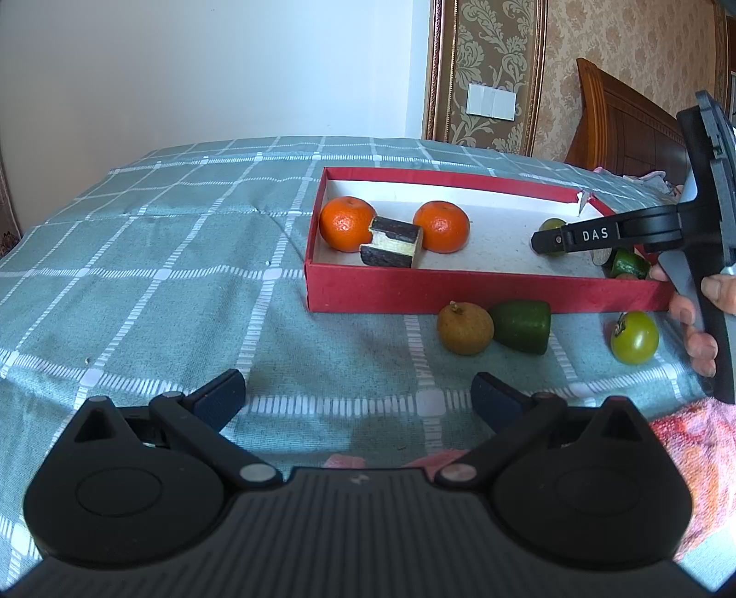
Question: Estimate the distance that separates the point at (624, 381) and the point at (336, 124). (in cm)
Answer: 86.1

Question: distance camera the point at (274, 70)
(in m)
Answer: 0.703

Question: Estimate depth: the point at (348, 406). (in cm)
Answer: 14.9

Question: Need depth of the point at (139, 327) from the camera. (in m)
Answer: 0.180

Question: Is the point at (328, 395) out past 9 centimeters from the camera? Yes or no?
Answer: yes

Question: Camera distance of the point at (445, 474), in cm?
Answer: 6.0

